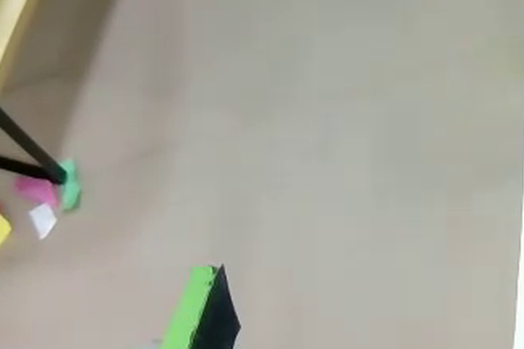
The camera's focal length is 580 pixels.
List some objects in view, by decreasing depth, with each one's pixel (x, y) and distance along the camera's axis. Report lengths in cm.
- green block: [69, 192], 45.6 cm
- pink block: [37, 190], 45.3 cm

